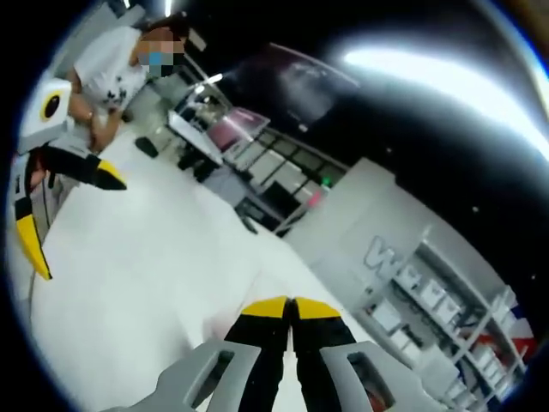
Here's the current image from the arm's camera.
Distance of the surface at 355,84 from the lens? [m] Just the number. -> 0.586
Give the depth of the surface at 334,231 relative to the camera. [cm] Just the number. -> 281.7
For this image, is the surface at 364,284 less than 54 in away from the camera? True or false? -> false
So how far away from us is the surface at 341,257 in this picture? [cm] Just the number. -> 267.1
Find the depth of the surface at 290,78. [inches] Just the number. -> 24.9
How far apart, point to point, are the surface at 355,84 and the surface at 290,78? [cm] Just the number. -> 28.2
